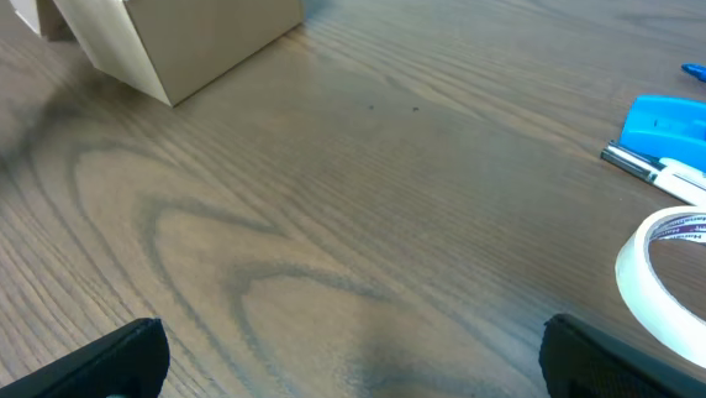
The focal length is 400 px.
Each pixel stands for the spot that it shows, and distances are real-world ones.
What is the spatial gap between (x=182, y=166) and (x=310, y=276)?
5.84 inches

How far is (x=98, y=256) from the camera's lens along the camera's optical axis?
0.26 meters

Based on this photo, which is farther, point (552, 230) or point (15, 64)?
point (15, 64)

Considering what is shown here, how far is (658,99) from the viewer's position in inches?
11.81

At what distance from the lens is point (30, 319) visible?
0.23 meters

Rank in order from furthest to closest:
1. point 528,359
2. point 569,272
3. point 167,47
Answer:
point 167,47 → point 569,272 → point 528,359

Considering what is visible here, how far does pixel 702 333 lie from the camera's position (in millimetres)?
192

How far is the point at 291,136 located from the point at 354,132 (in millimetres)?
52

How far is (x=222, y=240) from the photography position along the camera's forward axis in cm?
26.5

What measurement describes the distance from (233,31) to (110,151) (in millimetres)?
159

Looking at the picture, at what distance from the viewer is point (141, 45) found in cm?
31.5

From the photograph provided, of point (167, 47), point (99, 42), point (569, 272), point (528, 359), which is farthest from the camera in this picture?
point (99, 42)

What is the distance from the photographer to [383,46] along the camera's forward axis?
417 millimetres

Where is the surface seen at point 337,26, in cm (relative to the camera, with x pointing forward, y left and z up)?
(44.9, 1.7, 19.3)

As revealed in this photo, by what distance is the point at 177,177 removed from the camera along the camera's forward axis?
30.6 centimetres

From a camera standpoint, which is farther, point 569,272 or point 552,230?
point 552,230

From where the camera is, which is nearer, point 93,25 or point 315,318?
point 315,318

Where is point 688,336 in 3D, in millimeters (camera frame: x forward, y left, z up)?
(198, -166, -68)

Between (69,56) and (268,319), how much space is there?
1.350 ft

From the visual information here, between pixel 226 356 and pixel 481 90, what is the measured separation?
29.6 centimetres

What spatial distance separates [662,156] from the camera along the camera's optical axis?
0.28 meters

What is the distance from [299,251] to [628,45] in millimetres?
386

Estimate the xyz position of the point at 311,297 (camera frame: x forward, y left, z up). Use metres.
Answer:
(0.236, 0.024, -0.058)
